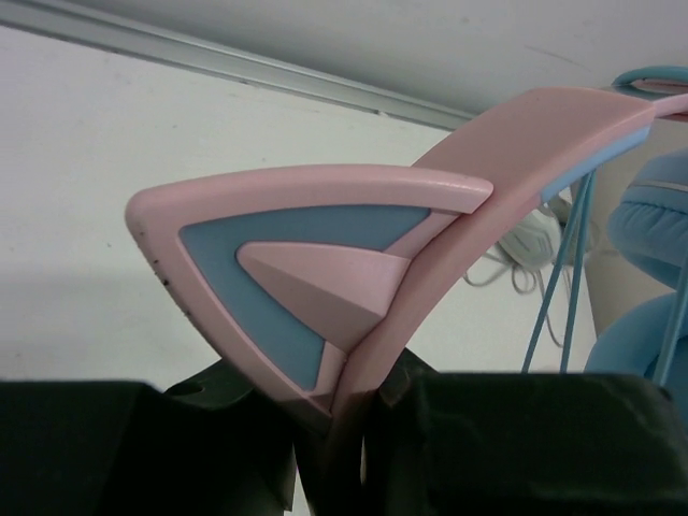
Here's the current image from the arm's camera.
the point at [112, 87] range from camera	0.439 m
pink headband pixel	[515, 161]
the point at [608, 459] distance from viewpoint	0.029 m
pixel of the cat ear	[301, 281]
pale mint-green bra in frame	No
